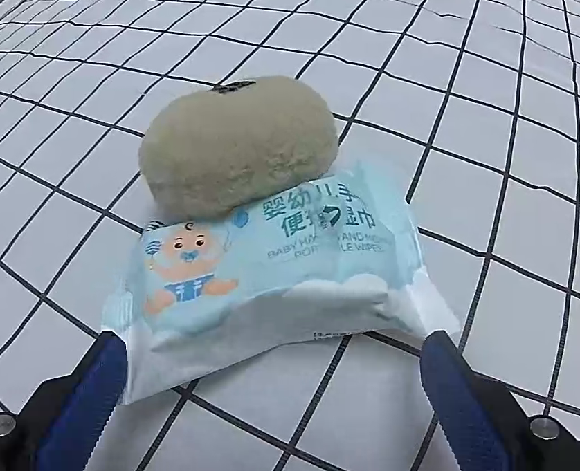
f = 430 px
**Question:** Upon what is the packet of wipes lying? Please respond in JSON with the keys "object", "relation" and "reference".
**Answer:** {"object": "packet of wipes", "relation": "on", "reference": "white surface with a dark grid pattern"}

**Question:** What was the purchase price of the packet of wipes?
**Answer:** The price of the packet of wipes cannot be determined from this photo.

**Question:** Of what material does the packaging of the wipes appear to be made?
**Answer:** The packaging appears to be made of thin, flexible plastic film.

**Question:** Need depth of the surface at (x=335, y=22) from the camera. A rough figure will do.
**Answer:** Around 25 cm

**Question:** Tell me how far into the scene the grid cloth seen at (x=514, y=151) sits, measured from the camera. A rough figure will do.
**Answer:** Around 18 cm

**Question:** What's the distance from my viewpoint to the surface at (x=494, y=371)? A rough figure will do.
**Answer:** Around 13 cm

**Question:** Under 8.3 cm from the camera, the surface at (x=465, y=242)? True or false?
**Answer:** False

